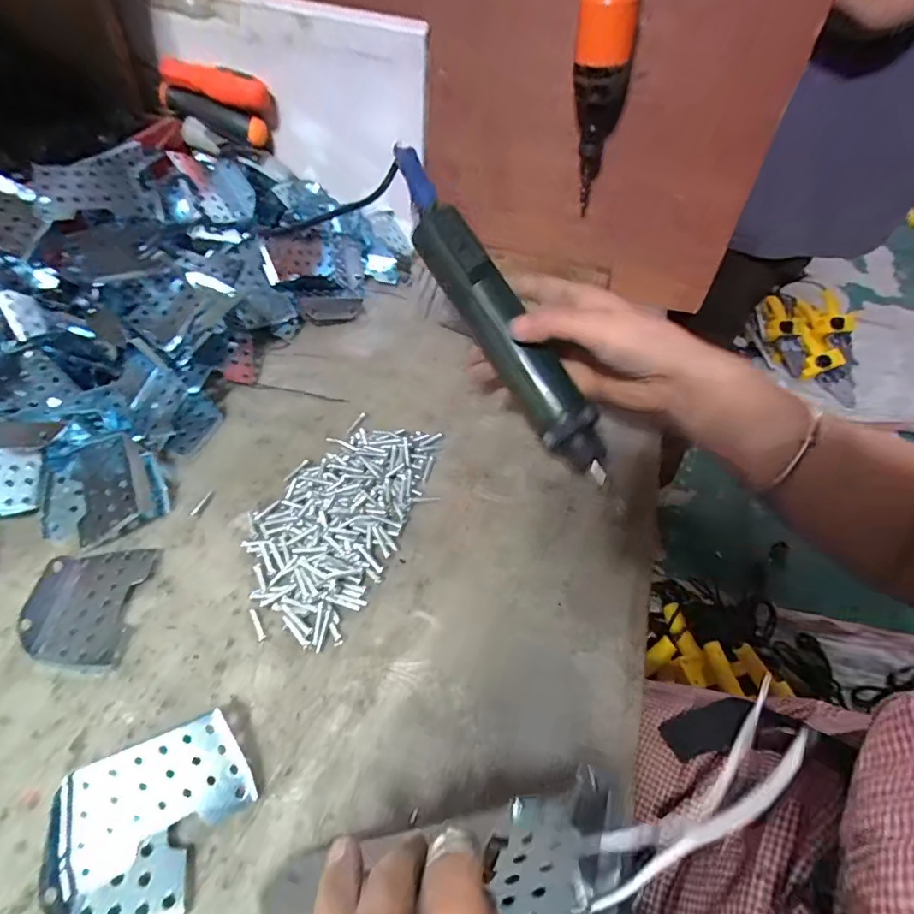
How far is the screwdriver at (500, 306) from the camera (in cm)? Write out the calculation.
Opposite edges: (393, 152), (605, 460)
Physical size across the view ~ 26.1 cm
Apparent size = sqrt((605 - 393)**2 + (460 - 152)**2) = 374 px
Focal length ~ 530 px
Distance from the camera = focal length * physical size / apparent size = 530 * 26.1 / 374 = 37.0 cm
